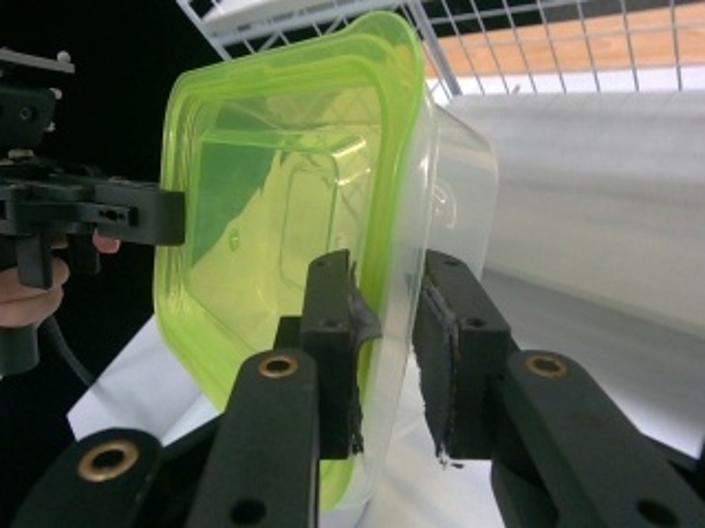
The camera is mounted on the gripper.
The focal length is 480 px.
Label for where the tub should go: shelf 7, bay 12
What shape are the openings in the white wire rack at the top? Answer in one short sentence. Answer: The openings in the wire rack are four-sided, like a grid.
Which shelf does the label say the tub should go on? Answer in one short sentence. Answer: The tub should go on shelf 7.
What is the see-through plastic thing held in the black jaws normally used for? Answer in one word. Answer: Storage
Can you estimate how far the container located at (276,199) is from pixel (194,108)? (in centimeters) Digits only. Answer: 5.3
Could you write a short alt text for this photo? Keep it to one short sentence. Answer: Two black grippers hold clear and lime green plastic containers near a white wire rack.
